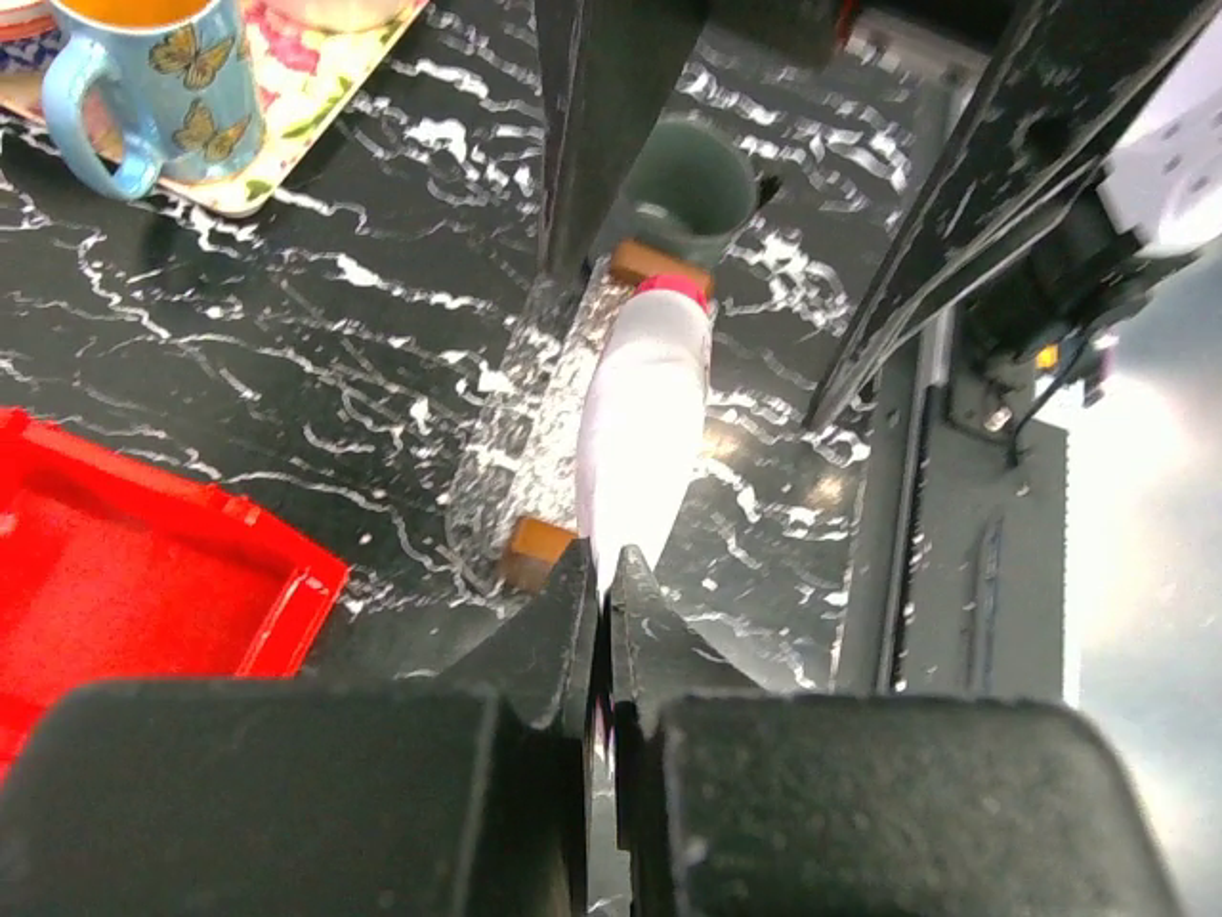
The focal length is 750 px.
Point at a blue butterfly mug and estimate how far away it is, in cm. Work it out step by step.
Pixel: (167, 62)
Opposite edges: (42, 100), (256, 100)
Apparent size = 256 - 42 = 214 px
Physical size ~ 10.7 cm
Distance from the camera = focal length * physical size / apparent size = 750 * 10.7 / 214 = 37.5 cm
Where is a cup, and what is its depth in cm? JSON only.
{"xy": [694, 191], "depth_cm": 49.2}
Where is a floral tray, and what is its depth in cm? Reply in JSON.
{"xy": [308, 71], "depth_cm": 49.6}
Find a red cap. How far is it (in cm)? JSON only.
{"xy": [680, 285], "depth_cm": 23.3}
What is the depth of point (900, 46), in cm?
17.1
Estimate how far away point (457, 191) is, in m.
0.500
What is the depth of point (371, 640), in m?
0.396
